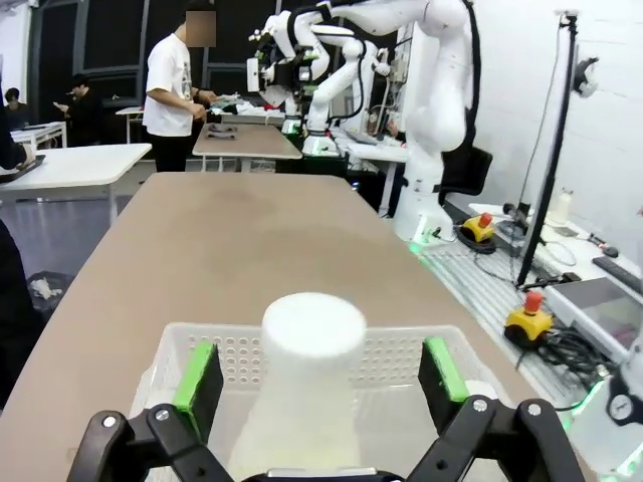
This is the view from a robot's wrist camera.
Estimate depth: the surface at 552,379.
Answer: The camera is 56.5 cm from the surface at 552,379.
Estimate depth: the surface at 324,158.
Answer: The camera is 210.0 cm from the surface at 324,158.
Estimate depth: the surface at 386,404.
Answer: The camera is 33.6 cm from the surface at 386,404.
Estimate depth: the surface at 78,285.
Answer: The camera is 44.3 cm from the surface at 78,285.
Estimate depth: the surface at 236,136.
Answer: The camera is 233.1 cm from the surface at 236,136.
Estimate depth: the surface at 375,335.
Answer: The camera is 33.1 cm from the surface at 375,335.
